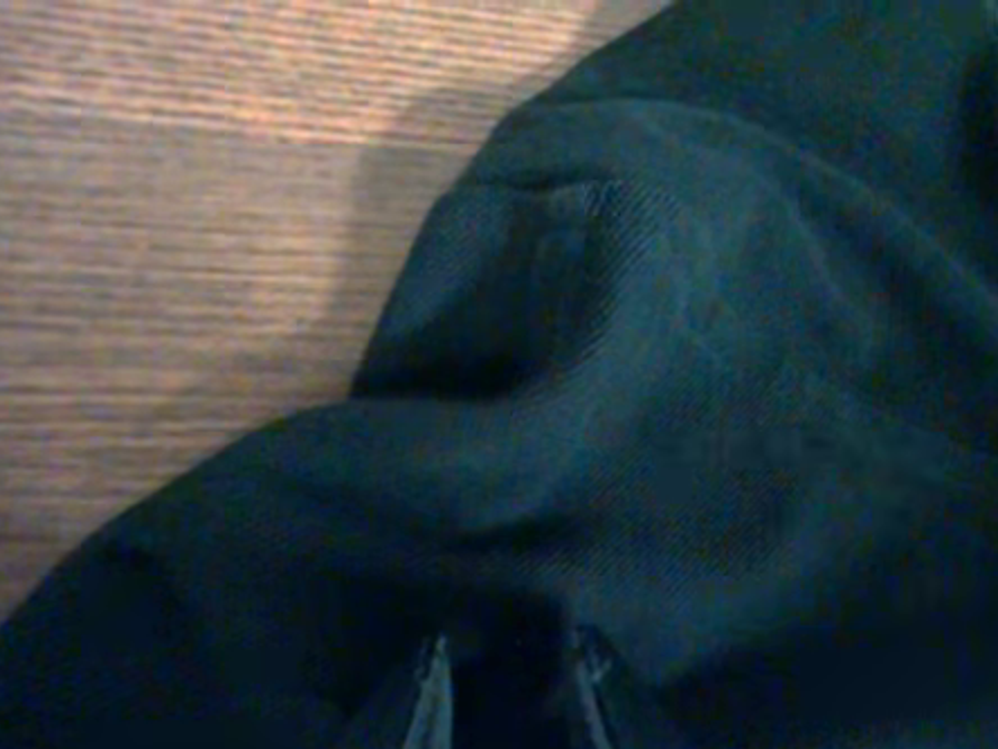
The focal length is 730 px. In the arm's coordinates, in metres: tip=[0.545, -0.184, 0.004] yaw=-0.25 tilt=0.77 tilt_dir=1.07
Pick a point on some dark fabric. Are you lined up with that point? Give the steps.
Dark fabric: pixel (785, 414)
Going straight down, the gripper lands at: (493, 661)
Error right in the picture ≈ 0.050 m
Error up in the picture ≈ 0.040 m
Picture right, in the arm's axes = (cos(yaw), sin(yaw)) = (cos(-0.25), sin(-0.25)) = (0.969, -0.247)
Picture up, in the arm's axes = (-sin(yaw), cos(yaw)) = (0.247, 0.969)
Move = error right × picture right + error up × picture up = 0.050 × (0.969, -0.247) + 0.040 × (0.247, 0.969) = (0.058, 0.026) m
Goal = tip + move = (0.545, -0.184) + (0.058, 0.026) = (0.603, -0.158) m
Length of the move = √(0.058² + 0.026²) = 0.064 m
Lined up (within 0.02 m)? 0.064 ≥ 0.02, so no
